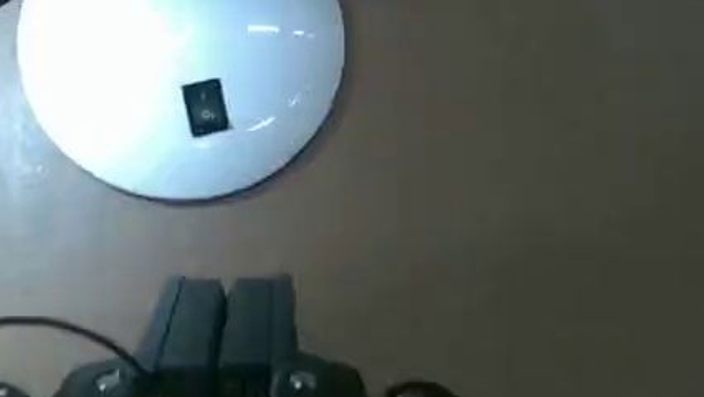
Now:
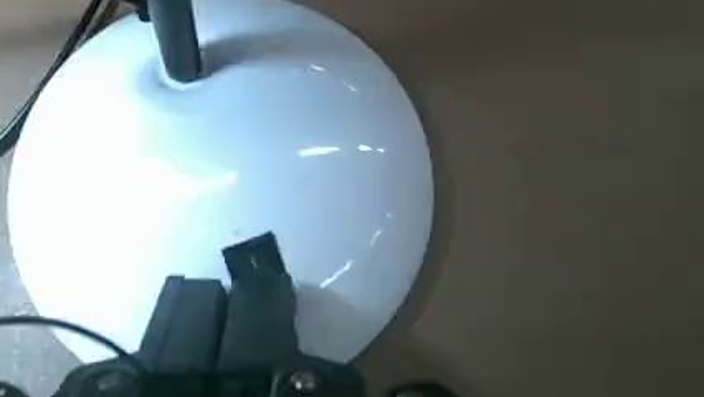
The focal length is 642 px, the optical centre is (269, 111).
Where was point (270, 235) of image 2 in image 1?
[218, 83]
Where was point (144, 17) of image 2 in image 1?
out of view
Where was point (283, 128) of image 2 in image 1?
[237, 6]
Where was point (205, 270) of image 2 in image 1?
[166, 104]
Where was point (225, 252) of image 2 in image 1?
[184, 90]
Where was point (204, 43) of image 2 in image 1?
out of view
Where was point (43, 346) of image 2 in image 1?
[39, 147]
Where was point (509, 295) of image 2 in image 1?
[387, 151]
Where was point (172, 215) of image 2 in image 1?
[145, 61]
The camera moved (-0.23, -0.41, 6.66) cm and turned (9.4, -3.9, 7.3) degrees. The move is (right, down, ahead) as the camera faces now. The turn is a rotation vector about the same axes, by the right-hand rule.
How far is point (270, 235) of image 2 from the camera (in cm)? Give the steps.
Match in image 1: (218, 83)
Lens distortion: small
Without the rotation = (218, 83) rotated by (-9.4, 3.9, -7.3) degrees = (265, 192)
Disparity in y = 192 − 235 = -43 px
Pixels from centre = 192 − 111 = 81 px
Depth = (focal length × move down − pixels from centre × move ahead) ÷ disparity = (642 × (-0.41) − 81 × 6.66) ÷ (-43) = (-263.22 − 539.46) ÷ (-43) = -802.68 ÷ (-43) = 18.7 cm
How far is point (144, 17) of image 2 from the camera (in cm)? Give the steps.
Match in image 1: out of view, so can't triangulate
Estimated depth ≈ 22.4 cm
